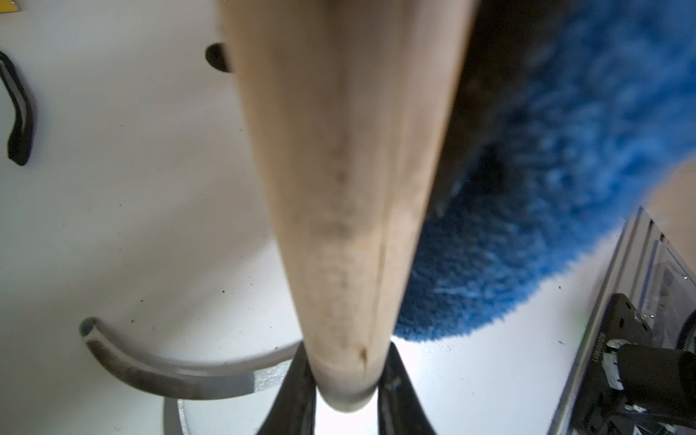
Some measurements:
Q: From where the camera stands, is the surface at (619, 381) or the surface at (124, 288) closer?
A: surface at (124, 288)
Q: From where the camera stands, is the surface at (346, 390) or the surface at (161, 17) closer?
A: surface at (346, 390)
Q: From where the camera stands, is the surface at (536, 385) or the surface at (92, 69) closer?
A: surface at (92, 69)
